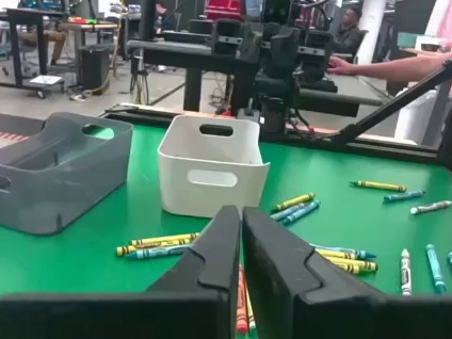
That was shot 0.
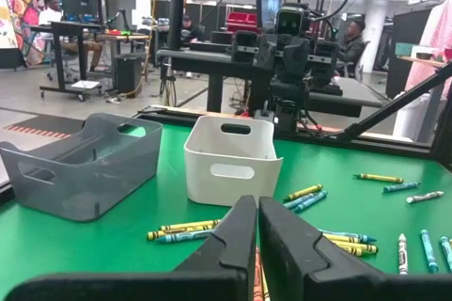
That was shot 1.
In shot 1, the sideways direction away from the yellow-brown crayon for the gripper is left.
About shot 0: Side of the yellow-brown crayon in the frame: left.
